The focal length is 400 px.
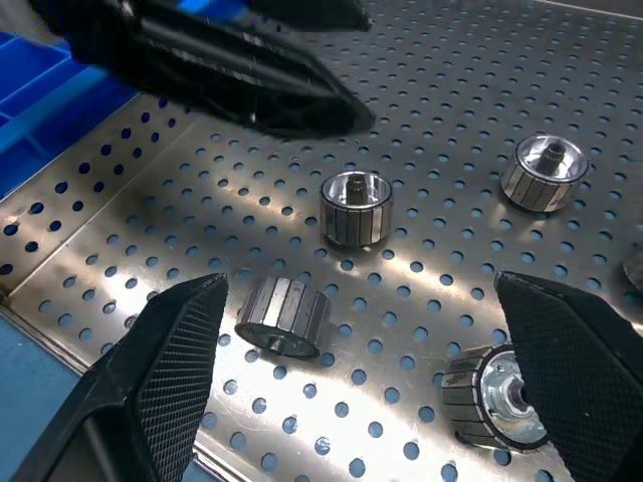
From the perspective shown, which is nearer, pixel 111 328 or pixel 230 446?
pixel 230 446

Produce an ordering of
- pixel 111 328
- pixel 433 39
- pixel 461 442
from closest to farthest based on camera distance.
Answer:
pixel 461 442, pixel 111 328, pixel 433 39

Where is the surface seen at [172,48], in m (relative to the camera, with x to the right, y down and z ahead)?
(-0.041, -0.055, 0.112)

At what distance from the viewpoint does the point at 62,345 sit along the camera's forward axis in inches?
7.33

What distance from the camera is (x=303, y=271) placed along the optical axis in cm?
20.6

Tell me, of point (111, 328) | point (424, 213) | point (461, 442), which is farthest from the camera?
point (424, 213)

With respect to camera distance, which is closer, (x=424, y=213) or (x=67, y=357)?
(x=67, y=357)

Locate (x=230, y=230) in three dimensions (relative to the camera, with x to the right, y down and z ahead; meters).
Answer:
(-0.048, -0.006, 0.222)

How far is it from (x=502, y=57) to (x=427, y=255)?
19.9 centimetres

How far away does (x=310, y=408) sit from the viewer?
0.17 meters

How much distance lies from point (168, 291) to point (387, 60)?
284 millimetres

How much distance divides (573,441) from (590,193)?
0.20 metres

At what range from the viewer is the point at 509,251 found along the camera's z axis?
20.8 cm

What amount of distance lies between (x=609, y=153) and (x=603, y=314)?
0.744ft

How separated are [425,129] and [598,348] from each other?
21.9cm

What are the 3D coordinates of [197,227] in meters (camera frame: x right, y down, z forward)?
(-0.067, -0.008, 0.224)

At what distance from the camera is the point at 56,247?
219 millimetres

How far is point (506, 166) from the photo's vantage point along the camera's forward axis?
0.736 ft

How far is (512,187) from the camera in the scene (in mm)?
217

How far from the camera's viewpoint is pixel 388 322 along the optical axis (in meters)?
0.19

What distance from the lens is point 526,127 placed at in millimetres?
259

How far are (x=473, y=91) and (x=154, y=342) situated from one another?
285 millimetres

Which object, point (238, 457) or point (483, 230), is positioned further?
point (483, 230)
